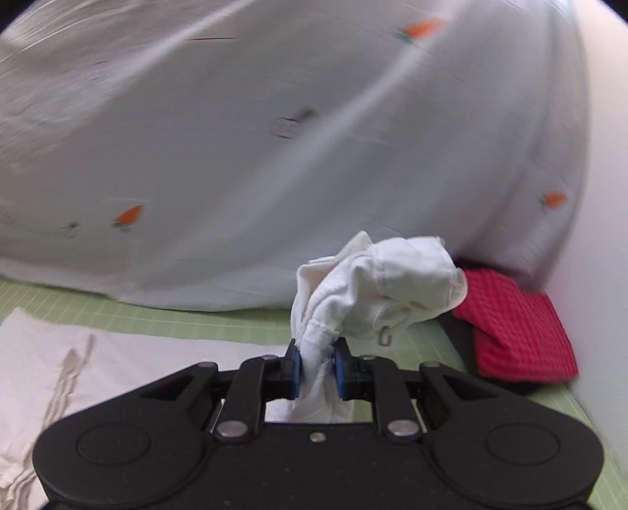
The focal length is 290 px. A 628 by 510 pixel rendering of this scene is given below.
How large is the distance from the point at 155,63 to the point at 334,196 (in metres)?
0.287

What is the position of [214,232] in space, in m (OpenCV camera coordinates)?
(-0.144, -0.053, 0.382)

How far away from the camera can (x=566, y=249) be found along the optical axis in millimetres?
402

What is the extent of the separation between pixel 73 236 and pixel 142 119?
22.4 centimetres

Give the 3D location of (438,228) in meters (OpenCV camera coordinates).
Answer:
(0.172, -0.062, 0.394)

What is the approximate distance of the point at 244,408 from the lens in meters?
0.063

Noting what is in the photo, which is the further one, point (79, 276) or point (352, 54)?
point (79, 276)

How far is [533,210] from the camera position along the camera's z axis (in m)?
0.389

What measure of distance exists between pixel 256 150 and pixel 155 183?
145 millimetres

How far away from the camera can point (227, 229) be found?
1.247ft

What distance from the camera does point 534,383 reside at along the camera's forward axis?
36.1 cm

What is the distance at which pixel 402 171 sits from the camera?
1.132 feet

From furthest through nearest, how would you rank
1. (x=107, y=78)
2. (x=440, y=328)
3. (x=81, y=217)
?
(x=440, y=328) > (x=81, y=217) > (x=107, y=78)

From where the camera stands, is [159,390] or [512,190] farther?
[512,190]

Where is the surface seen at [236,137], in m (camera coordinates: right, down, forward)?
(-0.098, -0.160, 0.313)

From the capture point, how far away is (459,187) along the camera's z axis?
361 millimetres

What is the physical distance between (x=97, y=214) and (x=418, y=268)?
43.8 centimetres

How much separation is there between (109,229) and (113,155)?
11.7 centimetres

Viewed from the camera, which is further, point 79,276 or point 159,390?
point 79,276

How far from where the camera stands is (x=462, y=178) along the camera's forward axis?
1.163 ft

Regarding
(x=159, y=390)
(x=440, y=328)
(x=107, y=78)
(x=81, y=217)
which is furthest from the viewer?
(x=440, y=328)

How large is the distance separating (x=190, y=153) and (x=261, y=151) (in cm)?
9.0

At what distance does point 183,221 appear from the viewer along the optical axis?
37.1 centimetres
